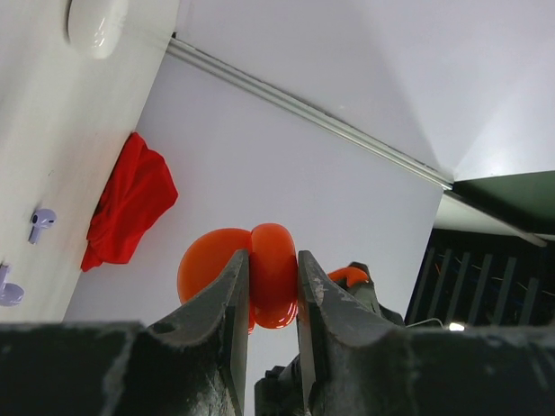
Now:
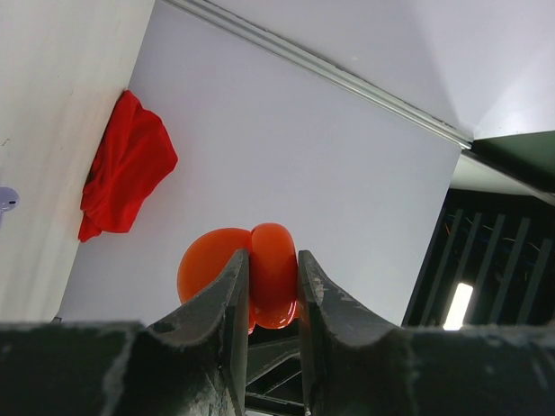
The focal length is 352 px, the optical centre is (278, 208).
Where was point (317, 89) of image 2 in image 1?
[308, 134]
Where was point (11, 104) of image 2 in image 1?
[60, 143]
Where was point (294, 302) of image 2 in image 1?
moved
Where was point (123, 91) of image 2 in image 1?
[131, 133]
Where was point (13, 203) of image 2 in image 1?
[52, 222]
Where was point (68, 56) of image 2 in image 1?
[99, 105]
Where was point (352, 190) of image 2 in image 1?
[341, 227]
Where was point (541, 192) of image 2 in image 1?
[525, 232]
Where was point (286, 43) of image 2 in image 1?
[280, 93]
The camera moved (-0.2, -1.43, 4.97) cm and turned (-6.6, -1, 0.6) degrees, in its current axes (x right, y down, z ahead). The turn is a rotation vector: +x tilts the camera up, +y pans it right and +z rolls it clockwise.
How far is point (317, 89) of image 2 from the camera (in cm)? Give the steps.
Match in image 1: (308, 134)
Lens distortion: small
Corrected for the turn = (308, 134) rotated by (6.6, 1, -0.6) degrees = (314, 90)
Parallax in x = 314 − 317 = -3 px, too small to triangulate
Depth by eye ≈ 86.8 cm
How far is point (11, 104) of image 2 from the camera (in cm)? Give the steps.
Match in image 1: (60, 143)
Lens distortion: small
Corrected for the turn = (60, 143) rotated by (6.6, 1, -0.6) degrees = (62, 103)
Parallax in x = 62 − 11 = 51 px
Pixels from centre = 62 − 278 = -216 px
Depth = (focal length × move right − pixels from centre × move ahead) ÷ parallax = (352 × (-0.2) − (-216) × 4.97) ÷ 51 = (-70.4 − (-1073.52)) ÷ 51 = 1003.12 ÷ 51 = 19.7 cm
